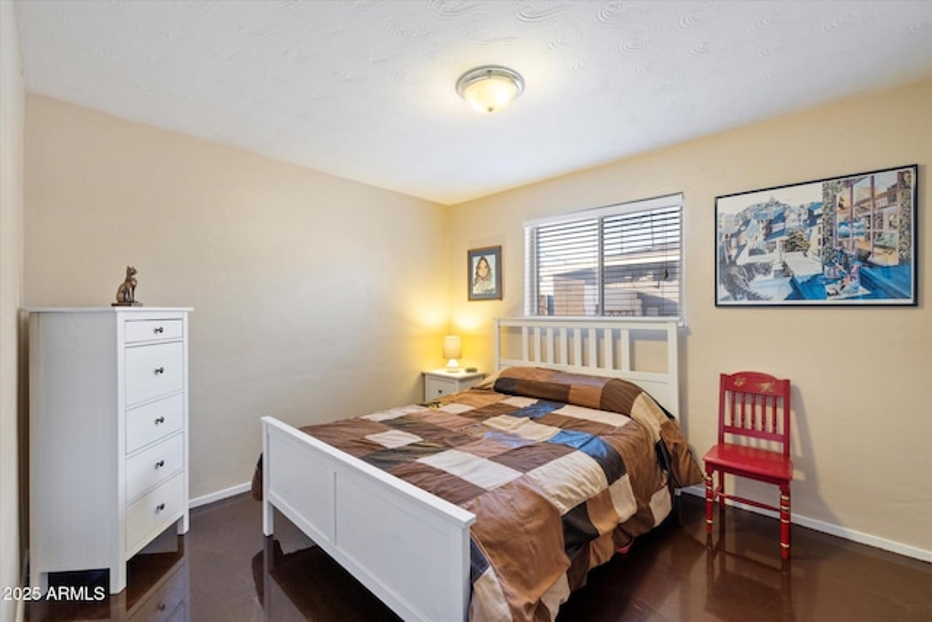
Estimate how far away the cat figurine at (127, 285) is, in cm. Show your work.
Edges: (134, 266), (124, 306)
Real span ≈ 21.1 cm
Span in pixels = sqrt((134 - 124)^2 + (306 - 266)^2) = 41 px
Focal length ≈ 420 px
Distance from the camera = focal length * real span / span in pixels = 420 * 21.1 / 41 = 216.1 cm
